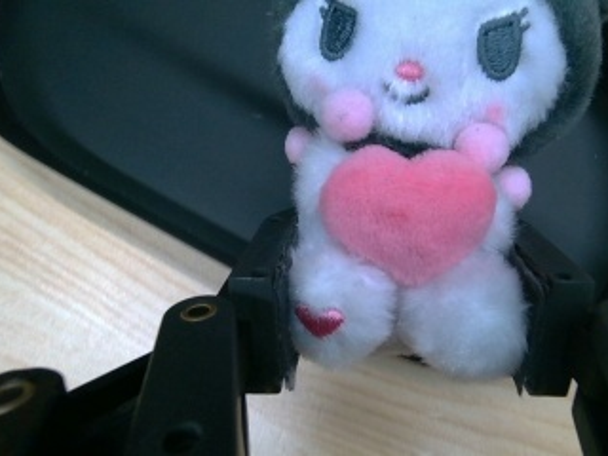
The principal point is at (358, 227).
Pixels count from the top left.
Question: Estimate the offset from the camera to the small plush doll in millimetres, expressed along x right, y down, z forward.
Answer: (12, -22, 65)

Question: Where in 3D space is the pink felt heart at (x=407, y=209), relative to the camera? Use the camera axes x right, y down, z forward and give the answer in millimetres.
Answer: (7, -3, 62)

